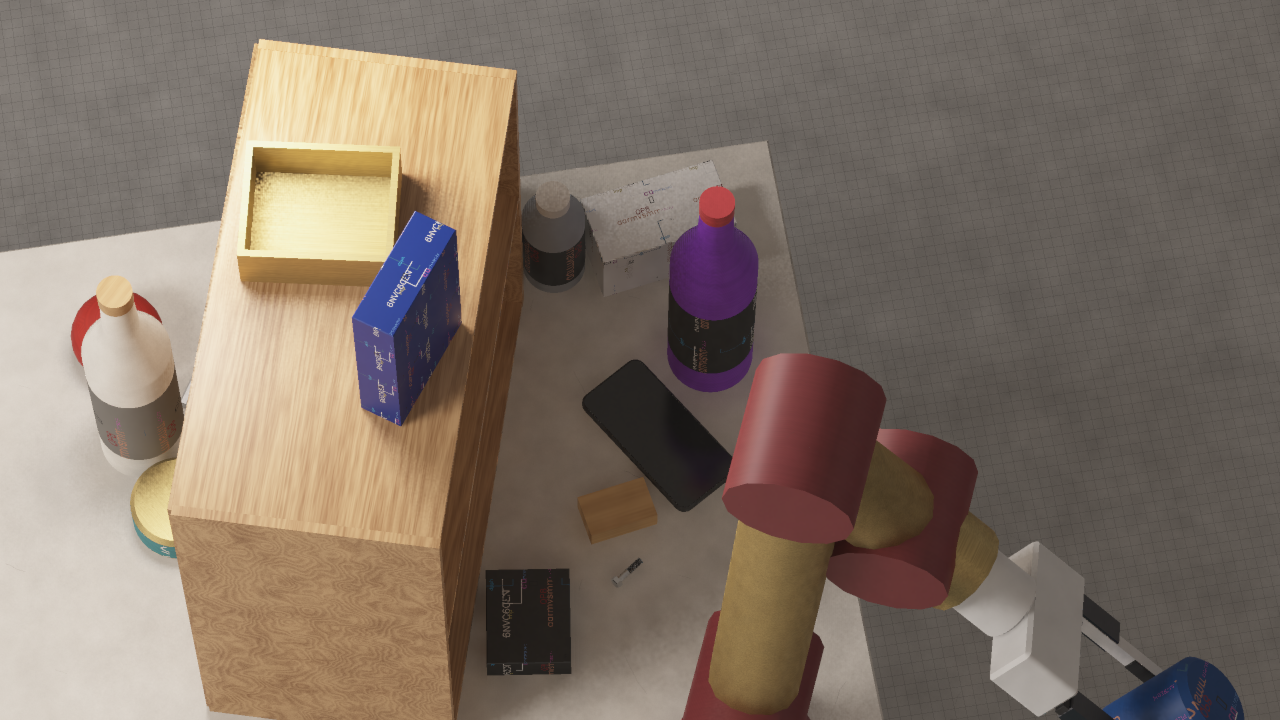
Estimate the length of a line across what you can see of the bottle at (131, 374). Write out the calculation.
Actual span ~ 7.4 cm
Opposite edges: (88, 384), (174, 365)
Span in the image = sqrt((174 - 88)**2 + (384 - 365)**2) = 88 px
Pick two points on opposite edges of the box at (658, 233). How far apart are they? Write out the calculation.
Actual span ~ 8.3 cm
Opposite edges: (643, 180), (669, 269)
Span in the image = sqrt((669 - 643)**2 + (269 - 180)**2) = 93 px
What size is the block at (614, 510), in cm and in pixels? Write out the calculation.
Actual span ~ 6.3 cm
Opposite edges: (583, 521), (651, 499)
Span in the image = sqrt((651 - 583)**2 + (521 - 499)**2) = 71 px
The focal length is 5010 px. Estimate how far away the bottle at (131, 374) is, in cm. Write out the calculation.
Distance = focal length * actual span / span in the image = 5010 * 7.4 / 88 = 421.3 cm
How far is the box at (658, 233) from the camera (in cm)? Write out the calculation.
Distance = focal length * actual span / span in the image = 5010 * 8.3 / 93 = 447.1 cm
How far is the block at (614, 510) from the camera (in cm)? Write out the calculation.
Distance = focal length * actual span / span in the image = 5010 * 6.3 / 71 = 444.5 cm
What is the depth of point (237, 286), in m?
3.995
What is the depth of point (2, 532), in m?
4.374
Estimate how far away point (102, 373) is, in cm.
422.0
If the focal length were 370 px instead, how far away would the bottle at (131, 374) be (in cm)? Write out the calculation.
Distance = focal length * actual span / span in the image = 370 * 7.4 / 88 = 31.1 cm
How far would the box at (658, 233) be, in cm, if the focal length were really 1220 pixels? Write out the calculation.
Distance = focal length * actual span / span in the image = 1220 * 8.3 / 93 = 108.9 cm
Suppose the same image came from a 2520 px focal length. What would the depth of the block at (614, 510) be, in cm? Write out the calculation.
Distance = focal length * actual span / span in the image = 2520 * 6.3 / 71 = 223.6 cm
